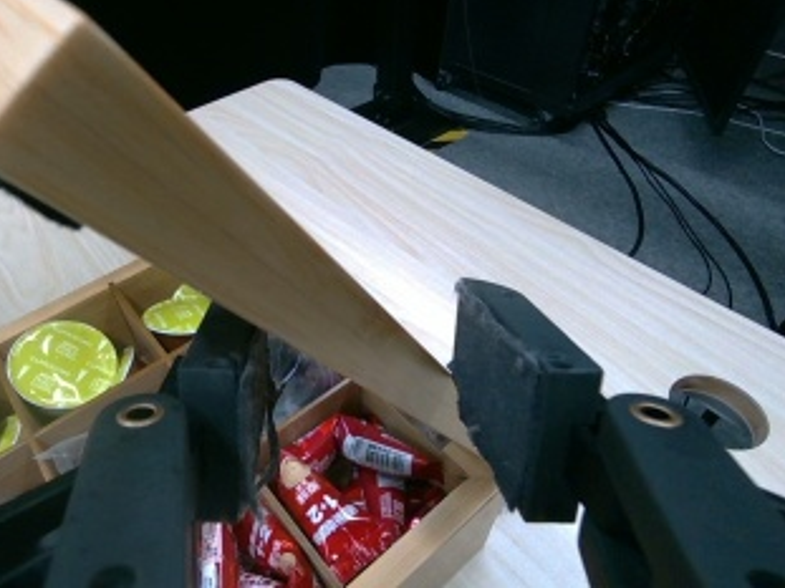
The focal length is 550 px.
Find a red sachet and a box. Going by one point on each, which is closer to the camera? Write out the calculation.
Red sachet: pixel (369, 445), depth ≈ 24.4 cm
Box: pixel (109, 304), depth ≈ 31.8 cm
Depths: 24.4 < 31.8
Closer to the camera: red sachet
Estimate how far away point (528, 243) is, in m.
0.430
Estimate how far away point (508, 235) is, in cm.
43.8
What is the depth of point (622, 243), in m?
1.348
